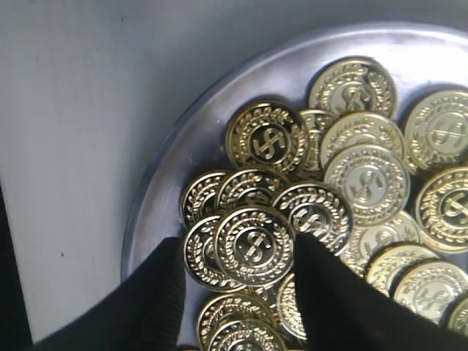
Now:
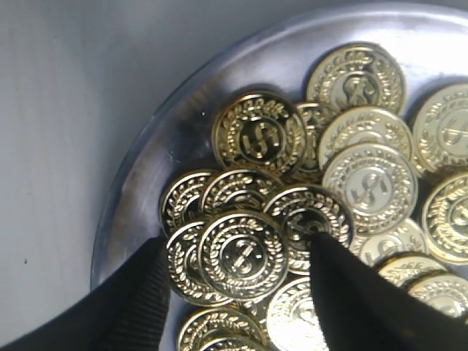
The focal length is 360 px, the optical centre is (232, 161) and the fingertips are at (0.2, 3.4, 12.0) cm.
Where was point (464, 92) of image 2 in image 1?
[450, 97]
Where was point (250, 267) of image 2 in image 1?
[261, 256]
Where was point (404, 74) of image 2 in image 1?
[394, 83]
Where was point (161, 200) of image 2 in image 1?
[182, 198]
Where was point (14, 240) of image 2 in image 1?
[52, 236]
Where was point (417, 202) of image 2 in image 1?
[409, 196]
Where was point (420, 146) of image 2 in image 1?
[411, 146]
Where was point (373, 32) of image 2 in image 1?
[366, 47]
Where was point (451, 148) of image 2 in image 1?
[440, 147]
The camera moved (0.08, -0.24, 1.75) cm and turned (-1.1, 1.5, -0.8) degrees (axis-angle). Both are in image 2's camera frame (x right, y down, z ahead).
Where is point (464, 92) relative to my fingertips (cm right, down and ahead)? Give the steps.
Match in image 1: (450, 97)
Lens distortion: small
Corrected for the turn = (450, 97) rotated by (1.1, -1.5, 0.8) degrees = (439, 94)
Parallax in x = 439 - 464 = -25 px
Pixels from centre = 439 - 232 = 207 px
Depth = (focal length * move right - pixels from centre * move ahead) / parallax = (360 * 0.08 - 207 * 1.75) / (-25) = (28.8 - 362.25) / (-25) = -333.45 / (-25) = 13.3 cm
Right of the camera = (x - centre x) * depth / focal length = (464 - 232) * 13.3 / 360 = 8.6 cm
Down from the camera = (y - centre y) * depth / focal length = (92 - 161) * 13.3 / 360 = -2.5 cm
From the fingertips = (right, down, depth) - fingertips = (8.6, -2.5, 13.3) - (0.2, 3.4, 12.0) = (8.4, -5.9, 1.3) cm
Between the fingers? no
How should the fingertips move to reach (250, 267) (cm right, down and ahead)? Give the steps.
Match in image 1: (261, 256)
Lens distortion: small
Corrected for the turn = (261, 256) rotated by (1.1, -1.5, 0.8) degrees = (250, 249)
Parallax in y = 249 - 267 = -18 px
Pixels from centre = 249 - 161 = 88 px
Depth = (focal length * move down - pixels from centre * move ahead) / parallax = (360 * (-0.24) - 88 * 1.75) / (-18) = (-86.4 - 154) / (-18) = -240.4 / (-18) = 13.4 cm
Right of the camera = (x - centre x) * depth / focal length = (250 - 232) * 13.4 / 360 = 0.7 cm
Down from the camera = (y - centre y) * depth / focal length = (267 - 161) * 13.4 / 360 = 3.9 cm
From the fingertips = (right, down, depth) - fingertips = (0.7, 3.9, 13.4) - (0.2, 3.4, 12.0) = (0.5, 0.5, 1.4) cm
Between the fingers? maybe
